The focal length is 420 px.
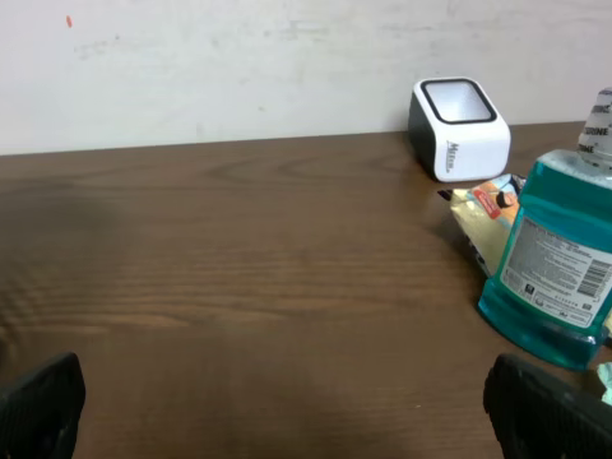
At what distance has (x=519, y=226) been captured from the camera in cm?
27.2

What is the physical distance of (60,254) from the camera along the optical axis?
14.83 inches

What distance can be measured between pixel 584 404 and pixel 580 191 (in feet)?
0.65

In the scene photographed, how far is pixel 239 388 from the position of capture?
26.6 centimetres

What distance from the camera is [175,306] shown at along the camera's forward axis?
325mm

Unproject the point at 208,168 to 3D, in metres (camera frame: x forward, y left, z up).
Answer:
(0.521, 0.125, 0.077)

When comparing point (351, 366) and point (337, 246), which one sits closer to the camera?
point (351, 366)

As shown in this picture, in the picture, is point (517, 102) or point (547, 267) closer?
point (547, 267)

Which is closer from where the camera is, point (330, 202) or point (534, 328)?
point (534, 328)

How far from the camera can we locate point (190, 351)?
290mm

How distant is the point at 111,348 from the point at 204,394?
0.271 ft

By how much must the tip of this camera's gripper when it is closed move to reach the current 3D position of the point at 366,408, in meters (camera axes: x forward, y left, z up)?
(0.162, -0.044, -0.077)

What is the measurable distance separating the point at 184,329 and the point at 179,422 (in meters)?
0.07

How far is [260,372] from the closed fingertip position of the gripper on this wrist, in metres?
0.19

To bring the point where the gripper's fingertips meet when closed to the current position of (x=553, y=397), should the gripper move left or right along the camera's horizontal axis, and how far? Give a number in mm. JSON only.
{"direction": "right", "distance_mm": 51}

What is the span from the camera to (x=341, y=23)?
1.743 ft

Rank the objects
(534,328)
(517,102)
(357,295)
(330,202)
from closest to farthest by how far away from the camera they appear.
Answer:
(534,328), (357,295), (330,202), (517,102)

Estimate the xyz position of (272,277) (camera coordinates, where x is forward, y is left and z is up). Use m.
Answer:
(0.356, 0.030, -0.041)

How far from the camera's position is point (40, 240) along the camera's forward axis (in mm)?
395

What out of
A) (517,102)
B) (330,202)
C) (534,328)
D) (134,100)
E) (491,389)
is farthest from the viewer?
(517,102)

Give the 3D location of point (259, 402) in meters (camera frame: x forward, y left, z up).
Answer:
(0.259, 0.030, -0.109)

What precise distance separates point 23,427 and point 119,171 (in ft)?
1.62

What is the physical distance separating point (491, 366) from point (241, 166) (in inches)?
14.29

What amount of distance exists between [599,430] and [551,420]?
0.036ft

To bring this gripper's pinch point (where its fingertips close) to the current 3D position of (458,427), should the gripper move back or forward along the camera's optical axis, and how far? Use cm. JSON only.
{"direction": "forward", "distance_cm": 15.4}

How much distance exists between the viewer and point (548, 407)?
7.8 cm

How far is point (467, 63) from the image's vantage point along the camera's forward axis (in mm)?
581
